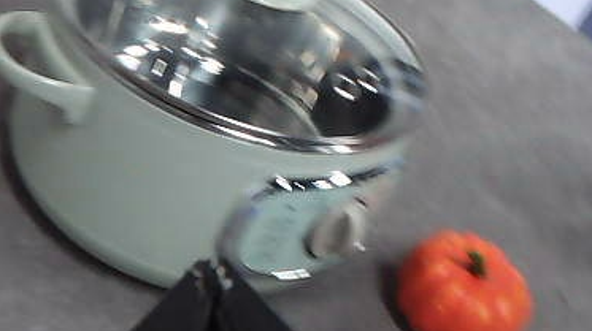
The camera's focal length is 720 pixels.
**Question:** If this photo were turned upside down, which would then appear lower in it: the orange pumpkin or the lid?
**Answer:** the lid

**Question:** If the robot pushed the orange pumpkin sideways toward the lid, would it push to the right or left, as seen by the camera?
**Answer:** left

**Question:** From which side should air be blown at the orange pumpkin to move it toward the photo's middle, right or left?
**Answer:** right

